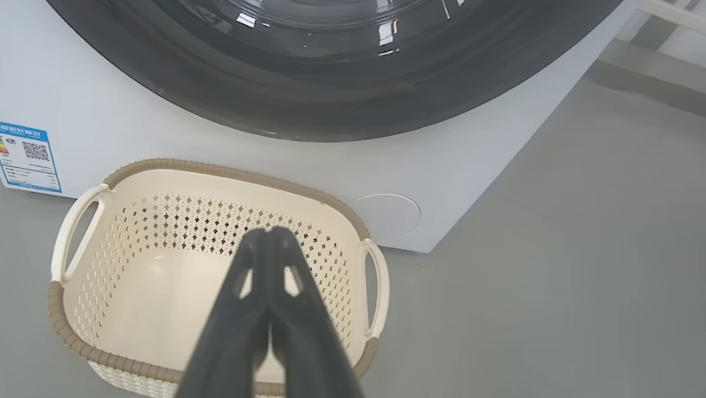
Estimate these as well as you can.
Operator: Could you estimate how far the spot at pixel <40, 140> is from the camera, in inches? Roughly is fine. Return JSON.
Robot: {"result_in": 16}
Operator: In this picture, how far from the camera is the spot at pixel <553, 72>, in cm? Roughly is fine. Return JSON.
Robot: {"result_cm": 41}
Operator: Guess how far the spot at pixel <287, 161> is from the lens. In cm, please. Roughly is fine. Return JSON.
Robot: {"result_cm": 46}
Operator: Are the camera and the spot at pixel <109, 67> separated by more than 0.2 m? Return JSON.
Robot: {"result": true}
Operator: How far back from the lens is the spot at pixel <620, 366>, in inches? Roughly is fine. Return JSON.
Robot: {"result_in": 25}
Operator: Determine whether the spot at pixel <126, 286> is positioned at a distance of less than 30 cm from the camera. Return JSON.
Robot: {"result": false}
